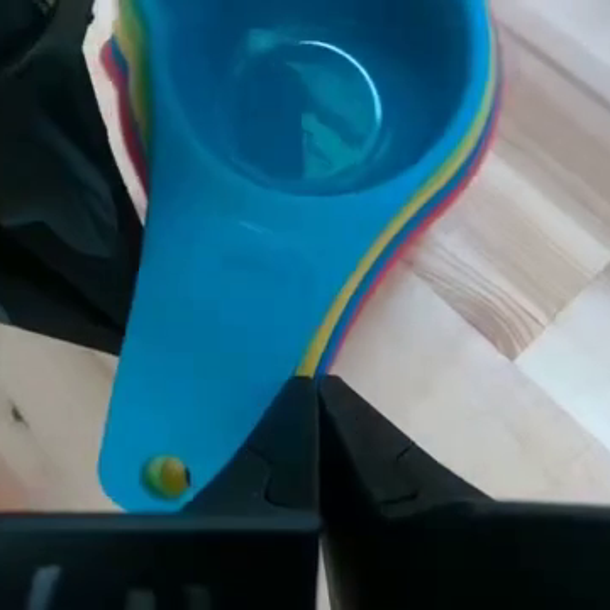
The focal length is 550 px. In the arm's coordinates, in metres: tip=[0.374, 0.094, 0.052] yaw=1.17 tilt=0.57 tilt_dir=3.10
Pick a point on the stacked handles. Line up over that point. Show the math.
Stacked handles: pixel (290, 366)
Where the gripper would land: (333, 401)
Error right in the picture ≈ -0.003 m
Error up in the picture ≈ 0.006 m
Picture right, in the arm's axes = (cos(yaw), sin(yaw)) = (cos(1.17), sin(1.17)) = (0.390, 0.921)
Picture up, in the arm's axes = (-sin(yaw), cos(yaw)) = (-0.921, 0.390)
Move = error right · picture right + error up · picture up = -0.003 · (0.390, 0.921) + 0.006 · (-0.921, 0.390) = (-0.007, 0.000) m
Target = tip + move = (0.374, 0.094) + (-0.007, 0.000) = (0.367, 0.094) m
Length of the move = √((-0.007)² + 0.000²) = 0.007 m
Lined up to begin with (within 0.02 m)? 0.007 < 0.02, so yes
